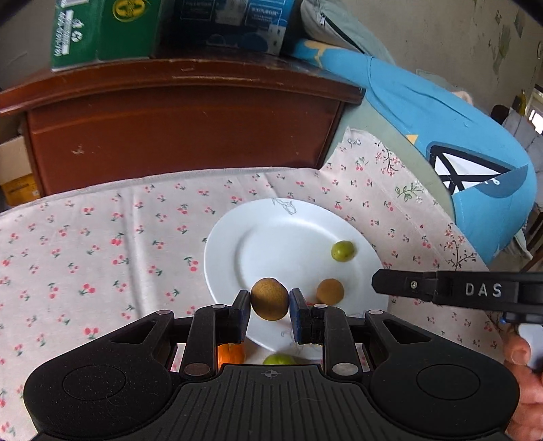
Along the camera's viewing axis, the point at (394,78) is 0.283 meters out.
When the point at (257,180) and the point at (463,257) are compared by distance to the camera, the closer is the point at (463,257).
For the point at (277,239) versus the point at (168,32), the deeper object is the point at (168,32).
The image puts the point at (144,241) at a depth of 0.244 meters.
